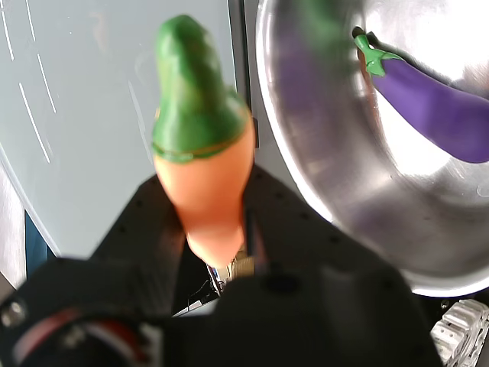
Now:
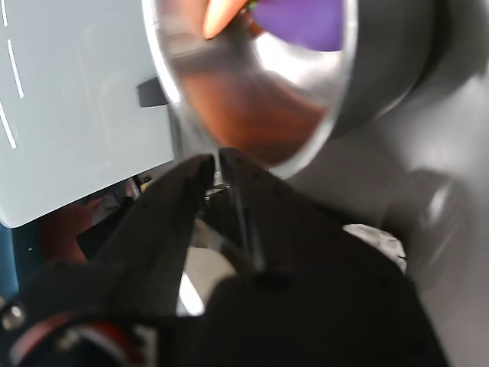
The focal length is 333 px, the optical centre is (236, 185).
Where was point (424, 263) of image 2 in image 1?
out of view
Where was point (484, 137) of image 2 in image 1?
out of view
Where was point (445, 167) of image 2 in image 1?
out of view
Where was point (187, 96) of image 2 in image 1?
[318, 180]
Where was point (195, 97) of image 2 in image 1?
[326, 181]
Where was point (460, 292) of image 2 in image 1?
out of view
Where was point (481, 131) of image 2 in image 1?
out of view
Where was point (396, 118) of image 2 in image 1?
out of view
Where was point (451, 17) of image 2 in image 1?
out of view
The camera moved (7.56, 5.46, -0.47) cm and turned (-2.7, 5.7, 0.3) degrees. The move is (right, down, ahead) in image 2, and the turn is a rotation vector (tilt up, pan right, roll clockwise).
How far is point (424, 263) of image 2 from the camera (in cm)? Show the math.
In image 1: out of view, so can't triangulate
Depth by eye ≈ 21.0 cm
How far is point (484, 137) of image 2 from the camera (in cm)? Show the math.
In image 1: out of view, so can't triangulate
Depth by eye ≈ 14.3 cm
